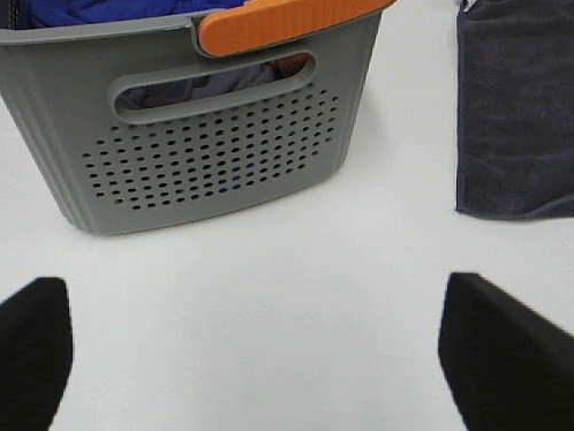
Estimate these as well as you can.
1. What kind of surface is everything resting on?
A plain white surface
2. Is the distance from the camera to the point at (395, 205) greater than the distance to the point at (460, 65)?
no
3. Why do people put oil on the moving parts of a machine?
Oil reduces friction, so the parts move smoothly and wear out more slowly.
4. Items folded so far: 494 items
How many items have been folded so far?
494 items
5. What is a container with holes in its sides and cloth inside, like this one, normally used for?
Holding or carrying laundry
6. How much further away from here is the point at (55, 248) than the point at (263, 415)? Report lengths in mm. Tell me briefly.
The point at (55, 248) sits deeper in the scene than the point at (263, 415), by 61 millimetres.
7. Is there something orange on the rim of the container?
Yes, there is an orange piece on its rim.
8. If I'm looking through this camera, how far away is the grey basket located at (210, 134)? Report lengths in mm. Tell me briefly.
Measured from the camera, the grey basket located at (210, 134) is 350 millimetres away.
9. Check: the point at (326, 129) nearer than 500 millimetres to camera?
yes
